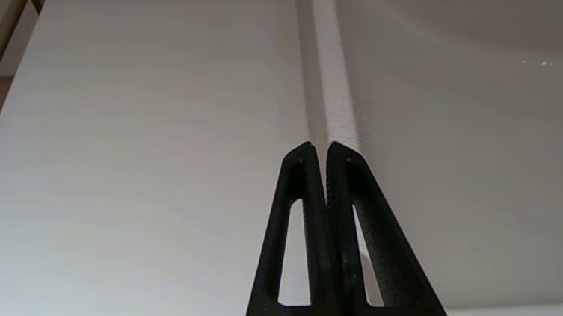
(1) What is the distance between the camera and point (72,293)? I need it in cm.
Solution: 27.9cm
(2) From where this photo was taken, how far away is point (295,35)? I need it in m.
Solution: 0.424m
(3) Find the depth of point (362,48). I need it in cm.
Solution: 41.5cm
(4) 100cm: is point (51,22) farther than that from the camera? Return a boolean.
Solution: false
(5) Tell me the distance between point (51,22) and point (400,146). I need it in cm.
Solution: 32.8cm
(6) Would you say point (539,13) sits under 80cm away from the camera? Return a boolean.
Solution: true
